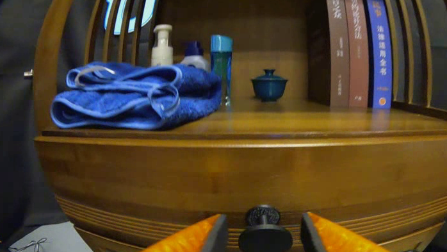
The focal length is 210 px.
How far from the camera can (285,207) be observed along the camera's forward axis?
142 millimetres

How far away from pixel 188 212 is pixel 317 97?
0.353 metres

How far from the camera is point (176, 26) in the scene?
47.4cm

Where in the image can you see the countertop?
[297, 122]

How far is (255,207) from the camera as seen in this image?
143 millimetres

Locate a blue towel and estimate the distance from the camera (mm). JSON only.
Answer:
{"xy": [135, 95], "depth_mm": 179}

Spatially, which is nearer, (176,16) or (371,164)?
(371,164)

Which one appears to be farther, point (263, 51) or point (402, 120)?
point (263, 51)

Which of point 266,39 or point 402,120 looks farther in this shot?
point 266,39

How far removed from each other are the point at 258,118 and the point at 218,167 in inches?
3.45

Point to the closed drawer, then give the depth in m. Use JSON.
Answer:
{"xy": [259, 177], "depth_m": 0.141}

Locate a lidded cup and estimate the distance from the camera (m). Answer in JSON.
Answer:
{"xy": [269, 84], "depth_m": 0.366}

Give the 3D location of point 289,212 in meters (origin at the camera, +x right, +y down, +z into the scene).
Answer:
(0.048, 0.076, 0.142)

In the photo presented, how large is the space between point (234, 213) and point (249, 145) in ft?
0.207

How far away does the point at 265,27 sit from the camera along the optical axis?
447 millimetres

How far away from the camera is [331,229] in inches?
3.80

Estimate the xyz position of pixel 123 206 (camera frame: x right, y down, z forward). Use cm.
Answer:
(-9.7, 8.2, 16.6)

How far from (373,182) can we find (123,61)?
44.6cm

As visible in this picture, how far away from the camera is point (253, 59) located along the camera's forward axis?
1.543ft

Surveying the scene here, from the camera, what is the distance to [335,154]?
12.9 centimetres

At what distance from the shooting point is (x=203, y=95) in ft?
0.897
